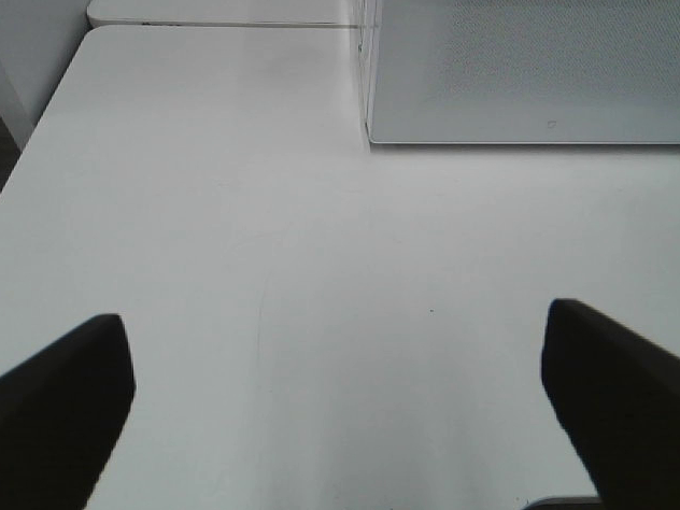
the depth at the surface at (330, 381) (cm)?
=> 39.1 centimeters
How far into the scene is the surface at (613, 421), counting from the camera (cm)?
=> 9.9 centimeters
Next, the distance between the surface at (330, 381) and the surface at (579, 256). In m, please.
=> 0.245 meters
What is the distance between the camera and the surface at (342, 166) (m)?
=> 0.531 meters
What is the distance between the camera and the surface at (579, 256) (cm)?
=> 46.6 centimeters
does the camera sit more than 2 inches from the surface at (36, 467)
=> Yes
